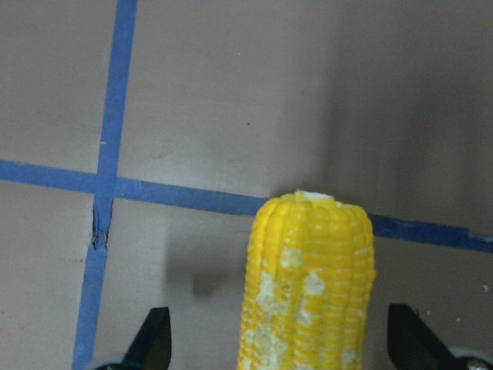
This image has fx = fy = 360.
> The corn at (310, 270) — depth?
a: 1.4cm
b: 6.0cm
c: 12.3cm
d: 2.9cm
c
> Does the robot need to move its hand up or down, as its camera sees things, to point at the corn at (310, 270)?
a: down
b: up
b
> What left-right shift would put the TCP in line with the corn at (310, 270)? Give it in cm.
Right: 0.9cm.
